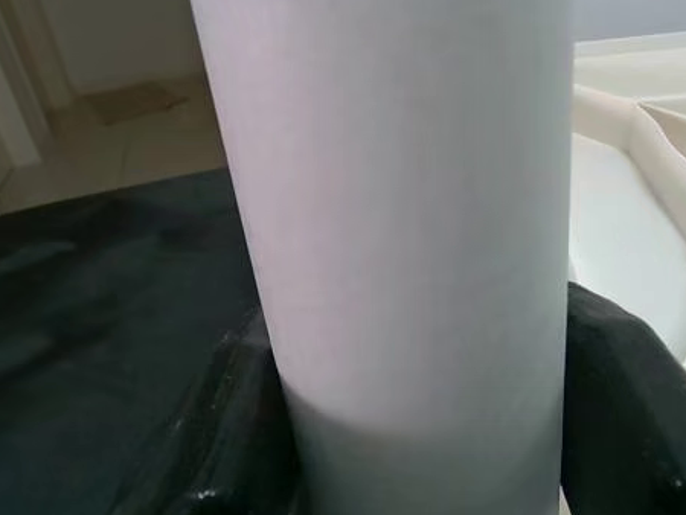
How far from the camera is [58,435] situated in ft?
0.923

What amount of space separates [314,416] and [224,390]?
10 millimetres

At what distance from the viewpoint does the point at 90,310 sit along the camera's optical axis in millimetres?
362

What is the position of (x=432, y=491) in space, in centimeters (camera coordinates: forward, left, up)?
(6.9, -1.0, -2.6)

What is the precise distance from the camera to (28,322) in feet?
1.200

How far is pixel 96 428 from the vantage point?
10.98 inches

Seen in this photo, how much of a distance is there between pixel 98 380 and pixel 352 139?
289 mm

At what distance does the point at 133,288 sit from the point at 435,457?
335 millimetres

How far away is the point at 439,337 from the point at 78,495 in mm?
236

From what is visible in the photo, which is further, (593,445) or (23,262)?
(23,262)

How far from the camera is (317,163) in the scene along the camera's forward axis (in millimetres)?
56

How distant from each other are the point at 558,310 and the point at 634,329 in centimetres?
1.3

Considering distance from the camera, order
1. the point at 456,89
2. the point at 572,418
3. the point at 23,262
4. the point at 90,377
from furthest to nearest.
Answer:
the point at 23,262 → the point at 90,377 → the point at 572,418 → the point at 456,89

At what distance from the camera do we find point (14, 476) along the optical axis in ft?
0.869

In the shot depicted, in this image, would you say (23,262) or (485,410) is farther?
(23,262)

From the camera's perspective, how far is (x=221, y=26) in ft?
0.188

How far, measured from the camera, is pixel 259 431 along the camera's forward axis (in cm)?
6.6

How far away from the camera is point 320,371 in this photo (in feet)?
0.215

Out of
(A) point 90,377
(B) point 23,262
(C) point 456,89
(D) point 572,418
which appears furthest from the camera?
(B) point 23,262

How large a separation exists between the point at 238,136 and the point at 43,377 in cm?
30.1

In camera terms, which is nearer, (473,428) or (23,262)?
(473,428)

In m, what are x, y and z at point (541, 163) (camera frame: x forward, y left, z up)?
(0.059, -0.019, 0.009)

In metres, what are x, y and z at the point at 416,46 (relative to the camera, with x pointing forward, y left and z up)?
(0.052, -0.006, 0.018)
